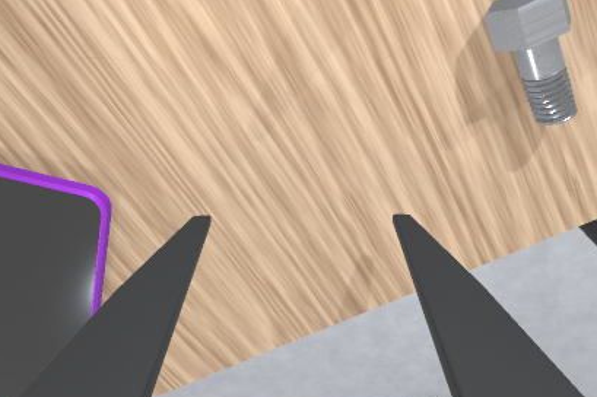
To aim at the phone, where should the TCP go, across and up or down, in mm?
141 to the left, 41 down
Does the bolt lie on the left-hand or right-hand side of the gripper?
right
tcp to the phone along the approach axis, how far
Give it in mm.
20
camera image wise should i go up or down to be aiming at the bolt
up
